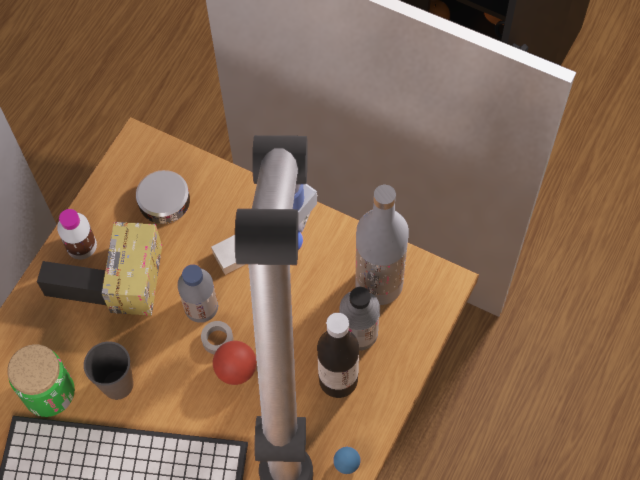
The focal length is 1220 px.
1. Distance of the can at x=163, y=197 relative to the bottle at x=362, y=315? Round it.
0.4m.
2. Distance of the jar at x=40, y=380 relative to the spot at pixel x=156, y=177? Round it.
0.4m.
3. Distance of the spot at pixel x=279, y=52 relative to the spot at pixel x=113, y=477? Round it.
0.8m.
4. Distance of the spot at pixel x=391, y=445 relative to the spot at pixel x=426, y=129? Round it.
0.6m.
5. Distance of the spot at pixel x=271, y=217 relative to the spot at pixel x=310, y=218? Round it.
0.7m.
6. Depth reading at the jar at x=40, y=380? Round it.
1.7m.
7. Is it the case that the spot at pixel x=279, y=52 is closer to the camera than the spot at pixel x=391, y=445?
No.
